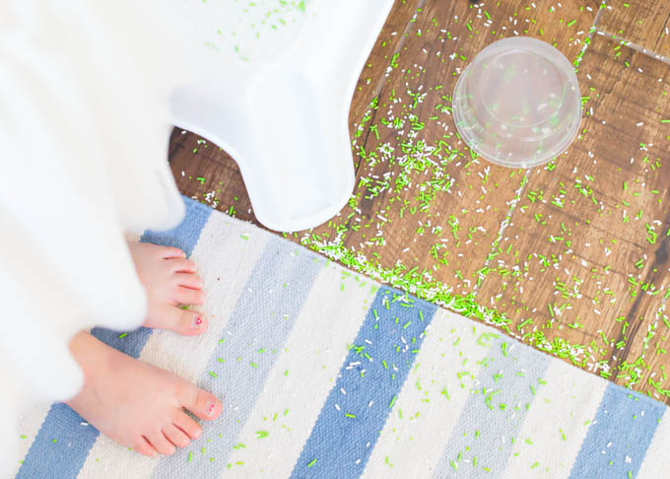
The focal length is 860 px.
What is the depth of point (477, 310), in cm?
75.9
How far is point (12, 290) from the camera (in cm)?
48.3
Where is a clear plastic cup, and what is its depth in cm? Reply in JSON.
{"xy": [518, 102], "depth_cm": 76.2}
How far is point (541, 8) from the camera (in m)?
0.771
